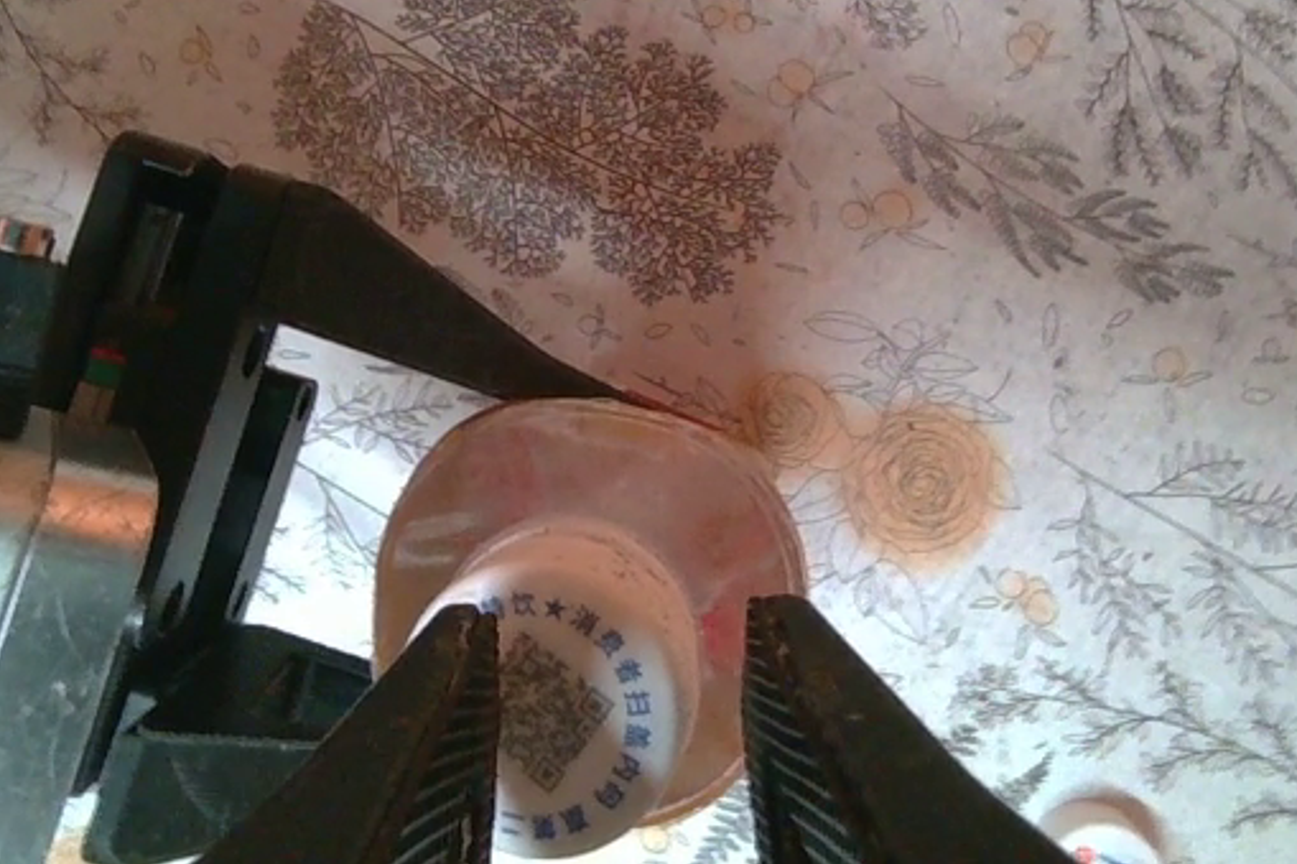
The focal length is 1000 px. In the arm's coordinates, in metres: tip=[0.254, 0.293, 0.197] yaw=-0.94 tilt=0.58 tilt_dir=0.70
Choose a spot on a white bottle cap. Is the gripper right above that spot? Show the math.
White bottle cap: at (597, 628)
Going straight down, the gripper lands at: (626, 646)
Gap right in the image ≈ -0.002 m
Gap up in the image ≈ 0.002 m
Image right, in the arm's axes = (cos(yaw), sin(yaw)) = (cos(-0.94), sin(-0.94)) = (0.590, -0.808)
Image up, in the arm's axes = (-sin(yaw), cos(yaw)) = (0.808, 0.590)
Move = gap right × image right + gap up × image up = -0.002 × (0.590, -0.808) + 0.002 × (0.808, 0.590) = (0.000, 0.003) m
Target = tip + move = (0.254, 0.293) + (0.000, 0.003) = (0.254, 0.296) m
Length of the move = √(0.000² + 0.003²) = 0.003 m
Lined up (within 0.02 m)? 0.003 < 0.02, so yes
